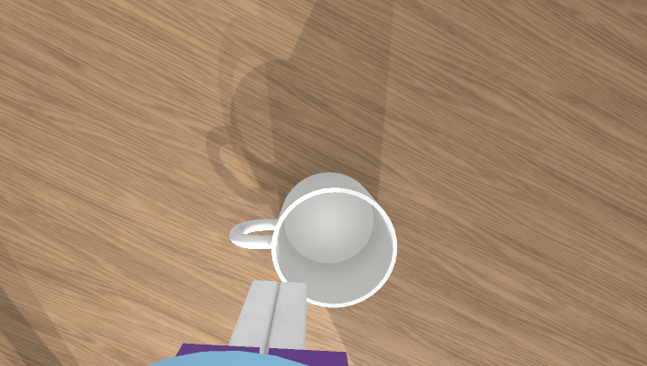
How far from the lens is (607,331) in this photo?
341 mm

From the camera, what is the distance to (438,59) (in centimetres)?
29.2

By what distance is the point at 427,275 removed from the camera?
325 mm

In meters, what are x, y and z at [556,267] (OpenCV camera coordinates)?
(0.218, 0.079, 0.328)

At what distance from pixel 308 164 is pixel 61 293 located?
271 millimetres

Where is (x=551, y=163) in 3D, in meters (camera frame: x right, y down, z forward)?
(0.202, -0.017, 0.311)

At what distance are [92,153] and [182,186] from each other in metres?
0.085

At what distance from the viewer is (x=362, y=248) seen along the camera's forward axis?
313 millimetres

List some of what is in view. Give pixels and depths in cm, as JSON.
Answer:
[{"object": "mug", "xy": [327, 240], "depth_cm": 31.1}]

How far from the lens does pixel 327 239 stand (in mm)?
311

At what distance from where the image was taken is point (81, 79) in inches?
11.14

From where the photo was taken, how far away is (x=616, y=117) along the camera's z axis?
30.6 cm

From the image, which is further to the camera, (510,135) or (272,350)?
(510,135)

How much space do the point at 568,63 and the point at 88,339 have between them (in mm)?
511

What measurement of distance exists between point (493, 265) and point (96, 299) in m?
0.381

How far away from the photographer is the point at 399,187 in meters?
0.310
